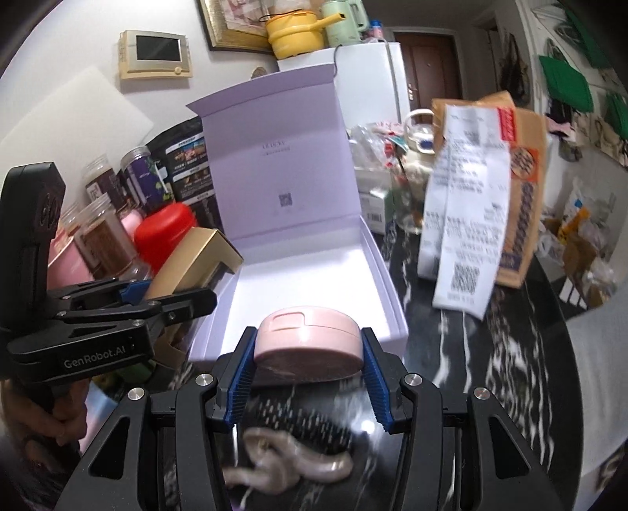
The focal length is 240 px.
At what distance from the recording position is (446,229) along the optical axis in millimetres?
248

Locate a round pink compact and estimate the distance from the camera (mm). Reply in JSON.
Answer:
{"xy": [306, 338], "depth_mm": 89}

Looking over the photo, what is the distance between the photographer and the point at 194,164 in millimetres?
345

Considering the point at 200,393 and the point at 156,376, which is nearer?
the point at 200,393

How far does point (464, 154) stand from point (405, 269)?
0.183 meters

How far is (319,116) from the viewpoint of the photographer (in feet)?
1.025

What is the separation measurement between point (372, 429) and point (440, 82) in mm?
3950

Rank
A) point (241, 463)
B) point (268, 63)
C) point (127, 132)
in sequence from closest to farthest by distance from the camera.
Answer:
1. point (241, 463)
2. point (127, 132)
3. point (268, 63)

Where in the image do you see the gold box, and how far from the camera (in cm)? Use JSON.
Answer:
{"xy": [192, 259], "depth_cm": 14.7}

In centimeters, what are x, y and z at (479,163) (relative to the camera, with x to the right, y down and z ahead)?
(19.2, -11.8, 20.4)

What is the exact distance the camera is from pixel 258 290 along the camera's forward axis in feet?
1.174

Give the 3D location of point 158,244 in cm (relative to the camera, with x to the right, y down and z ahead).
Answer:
(-20.2, -3.2, 27.7)

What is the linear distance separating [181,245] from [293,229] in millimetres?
221

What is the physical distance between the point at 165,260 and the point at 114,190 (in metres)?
0.162

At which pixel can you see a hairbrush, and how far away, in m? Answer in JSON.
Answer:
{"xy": [298, 444], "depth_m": 0.165}

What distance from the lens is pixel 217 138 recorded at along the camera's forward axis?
0.327 m

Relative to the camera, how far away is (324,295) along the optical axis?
1.065ft

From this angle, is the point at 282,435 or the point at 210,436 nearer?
the point at 210,436

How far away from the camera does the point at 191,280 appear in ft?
0.479

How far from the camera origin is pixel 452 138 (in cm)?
21.5
